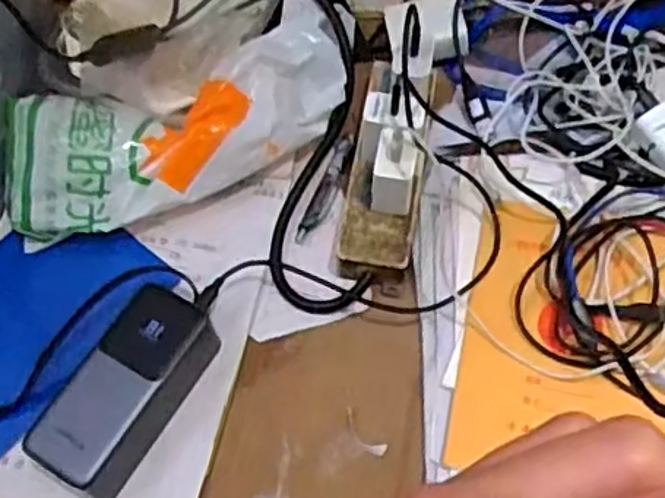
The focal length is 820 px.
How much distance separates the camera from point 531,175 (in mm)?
592

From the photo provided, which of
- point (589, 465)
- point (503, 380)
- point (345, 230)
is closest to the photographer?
point (589, 465)

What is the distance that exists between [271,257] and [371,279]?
7.5 centimetres

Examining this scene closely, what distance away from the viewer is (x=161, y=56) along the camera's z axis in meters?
0.596

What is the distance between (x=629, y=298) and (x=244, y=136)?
0.282 metres

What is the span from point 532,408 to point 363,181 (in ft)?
0.634

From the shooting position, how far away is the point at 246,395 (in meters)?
0.534

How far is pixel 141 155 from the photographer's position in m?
0.577

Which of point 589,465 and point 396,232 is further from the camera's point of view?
point 396,232

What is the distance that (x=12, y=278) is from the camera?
569mm

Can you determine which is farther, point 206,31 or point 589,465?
point 206,31

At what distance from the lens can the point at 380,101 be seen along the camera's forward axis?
0.551 metres

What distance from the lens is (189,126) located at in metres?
0.577

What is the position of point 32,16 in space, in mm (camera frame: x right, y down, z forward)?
(-223, -173, 605)

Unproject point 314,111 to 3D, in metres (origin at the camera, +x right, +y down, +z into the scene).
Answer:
(-0.013, -0.102, 0.603)

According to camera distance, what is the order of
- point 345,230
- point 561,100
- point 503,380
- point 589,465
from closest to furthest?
point 589,465 → point 503,380 → point 345,230 → point 561,100

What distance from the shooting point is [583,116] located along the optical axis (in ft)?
1.995

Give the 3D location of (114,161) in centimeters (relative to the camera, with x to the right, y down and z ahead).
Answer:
(-15.5, -6.2, 57.9)

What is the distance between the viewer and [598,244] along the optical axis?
0.542m

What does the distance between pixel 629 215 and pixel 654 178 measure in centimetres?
3.9

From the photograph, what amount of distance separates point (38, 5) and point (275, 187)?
0.737ft

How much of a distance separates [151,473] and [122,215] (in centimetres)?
17.8
